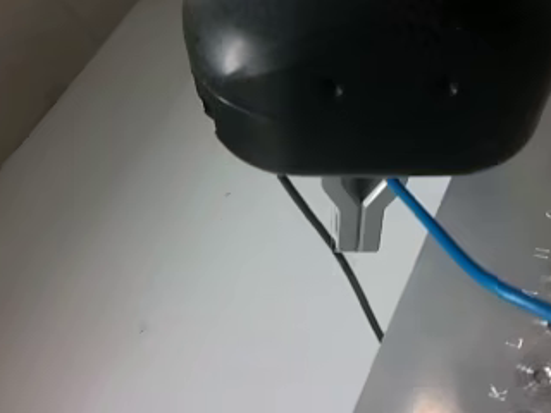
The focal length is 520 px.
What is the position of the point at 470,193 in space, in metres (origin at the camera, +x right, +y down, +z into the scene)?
(0.092, -0.006, 0.240)

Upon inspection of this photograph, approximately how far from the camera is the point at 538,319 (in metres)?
0.191

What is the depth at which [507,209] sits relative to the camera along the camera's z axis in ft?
0.742

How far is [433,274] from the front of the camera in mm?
224

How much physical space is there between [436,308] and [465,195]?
2.35 inches

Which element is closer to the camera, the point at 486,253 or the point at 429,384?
the point at 429,384

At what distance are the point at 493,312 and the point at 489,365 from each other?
22 millimetres

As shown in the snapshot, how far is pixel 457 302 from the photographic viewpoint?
211 millimetres

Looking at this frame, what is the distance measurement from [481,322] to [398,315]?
0.113 ft

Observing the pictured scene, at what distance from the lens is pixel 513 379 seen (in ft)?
0.598

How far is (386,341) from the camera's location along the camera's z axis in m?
0.215

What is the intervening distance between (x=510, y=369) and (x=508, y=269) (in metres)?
0.043

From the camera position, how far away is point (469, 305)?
0.681ft

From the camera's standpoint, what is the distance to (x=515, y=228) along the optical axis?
0.218m

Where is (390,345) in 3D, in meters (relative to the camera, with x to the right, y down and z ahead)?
(0.048, 0.058, 0.214)

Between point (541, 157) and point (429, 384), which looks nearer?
point (429, 384)

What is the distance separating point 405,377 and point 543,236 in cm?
8.2

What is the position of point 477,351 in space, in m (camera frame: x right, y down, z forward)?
(0.078, 0.056, 0.195)

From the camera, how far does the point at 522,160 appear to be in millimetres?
237

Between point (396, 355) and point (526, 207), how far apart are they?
86 millimetres
